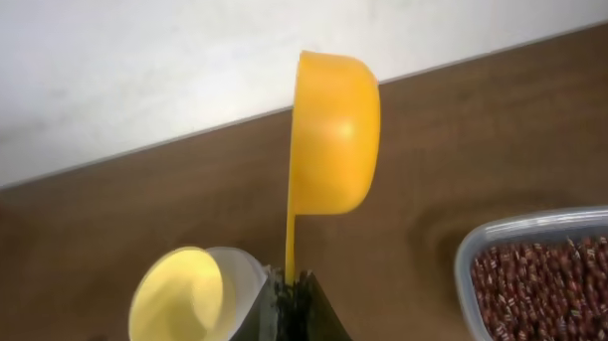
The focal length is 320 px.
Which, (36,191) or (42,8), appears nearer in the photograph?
(42,8)

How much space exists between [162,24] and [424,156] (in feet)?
1.320

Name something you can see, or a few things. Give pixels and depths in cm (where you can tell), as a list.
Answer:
- yellow scoop [335,138]: 10.1 cm
- clear tub [467,260]
- red-brown beans [543,277]: 26.6 cm

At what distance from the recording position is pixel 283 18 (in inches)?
17.17

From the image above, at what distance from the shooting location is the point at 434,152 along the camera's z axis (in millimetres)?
420

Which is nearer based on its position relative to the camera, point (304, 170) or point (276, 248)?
point (304, 170)

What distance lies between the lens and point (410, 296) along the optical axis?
1.109 feet

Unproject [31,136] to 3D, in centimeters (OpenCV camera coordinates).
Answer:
(-56.7, -7.0, 65.2)

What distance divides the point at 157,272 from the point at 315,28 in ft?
1.236

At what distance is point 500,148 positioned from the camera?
390mm

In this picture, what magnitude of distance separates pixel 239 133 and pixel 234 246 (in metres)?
0.216

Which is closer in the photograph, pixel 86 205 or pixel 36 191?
pixel 86 205

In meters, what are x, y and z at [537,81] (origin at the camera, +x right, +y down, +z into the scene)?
(0.303, -0.116, 0.421)

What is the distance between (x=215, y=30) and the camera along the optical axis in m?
0.452

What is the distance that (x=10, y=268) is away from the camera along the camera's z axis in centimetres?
61.8

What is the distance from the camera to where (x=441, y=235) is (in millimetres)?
361

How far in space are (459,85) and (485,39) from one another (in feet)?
0.240

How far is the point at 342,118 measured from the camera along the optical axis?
10.1 centimetres
